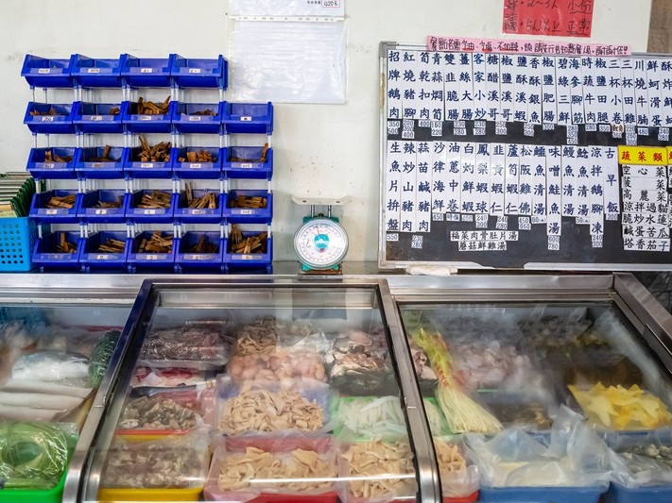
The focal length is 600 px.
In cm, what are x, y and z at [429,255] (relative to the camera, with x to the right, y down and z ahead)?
(44, 2, 288)

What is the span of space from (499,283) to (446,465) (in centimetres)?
101

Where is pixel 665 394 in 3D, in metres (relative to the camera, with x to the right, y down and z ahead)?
(1.22, 0.53, 2.27)

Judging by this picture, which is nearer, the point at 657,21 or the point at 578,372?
the point at 578,372

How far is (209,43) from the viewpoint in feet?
9.56

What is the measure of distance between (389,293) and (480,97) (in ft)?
3.62

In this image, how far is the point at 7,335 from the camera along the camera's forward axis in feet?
8.06

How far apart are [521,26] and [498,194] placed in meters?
0.85

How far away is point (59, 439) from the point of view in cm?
188

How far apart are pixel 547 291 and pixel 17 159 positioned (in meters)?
2.59

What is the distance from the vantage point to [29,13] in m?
2.85

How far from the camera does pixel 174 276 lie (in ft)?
8.27

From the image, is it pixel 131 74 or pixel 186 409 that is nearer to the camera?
pixel 186 409

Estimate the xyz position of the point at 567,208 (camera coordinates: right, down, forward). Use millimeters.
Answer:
(1105, -207, 2932)

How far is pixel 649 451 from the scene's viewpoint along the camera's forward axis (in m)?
2.02

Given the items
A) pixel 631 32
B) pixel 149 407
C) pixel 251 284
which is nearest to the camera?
pixel 149 407

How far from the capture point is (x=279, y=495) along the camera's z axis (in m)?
1.75

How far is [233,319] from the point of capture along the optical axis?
101 inches

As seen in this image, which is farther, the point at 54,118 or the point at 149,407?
the point at 54,118

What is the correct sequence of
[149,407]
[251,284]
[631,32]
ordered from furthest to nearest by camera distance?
[631,32], [251,284], [149,407]

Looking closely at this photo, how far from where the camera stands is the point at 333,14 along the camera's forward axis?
293 cm

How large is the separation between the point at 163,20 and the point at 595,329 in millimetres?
2427

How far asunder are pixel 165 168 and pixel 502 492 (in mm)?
1850
